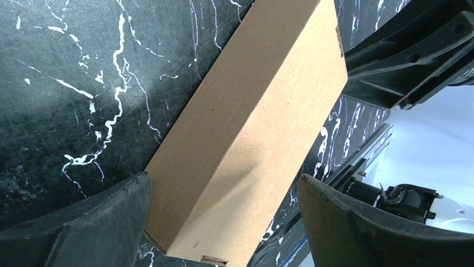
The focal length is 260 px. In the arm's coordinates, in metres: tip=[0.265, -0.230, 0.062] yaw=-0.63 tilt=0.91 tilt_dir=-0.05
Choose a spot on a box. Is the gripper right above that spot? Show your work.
Box: at (224, 166)
Where the gripper would land: (223, 178)
Offset right in the image ≈ -0.005 m
Offset up in the image ≈ 0.012 m
Image right, in the arm's axes = (cos(yaw), sin(yaw)) = (cos(-0.63), sin(-0.63)) = (0.808, -0.589)
Image up, in the arm's axes = (-sin(yaw), cos(yaw)) = (0.589, 0.808)
Move = offset right × image right + offset up × image up = -0.005 × (0.808, -0.589) + 0.012 × (0.589, 0.808) = (0.003, 0.013) m
Target = tip + move = (0.265, -0.230) + (0.003, 0.013) = (0.268, -0.217) m
Length of the move = √(0.003² + 0.013²) = 0.013 m
Lined up (within 0.02 m)? 0.013 < 0.02, so yes
